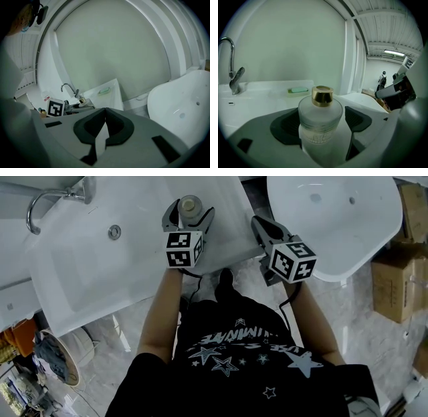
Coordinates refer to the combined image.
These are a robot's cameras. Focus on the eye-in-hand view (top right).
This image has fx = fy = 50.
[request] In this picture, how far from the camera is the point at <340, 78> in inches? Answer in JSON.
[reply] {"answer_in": 40.0}
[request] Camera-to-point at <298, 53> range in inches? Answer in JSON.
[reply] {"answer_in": 15.8}
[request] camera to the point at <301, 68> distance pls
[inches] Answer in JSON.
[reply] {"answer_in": 17.9}
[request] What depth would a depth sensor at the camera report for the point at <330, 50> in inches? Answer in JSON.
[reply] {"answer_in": 25.6}
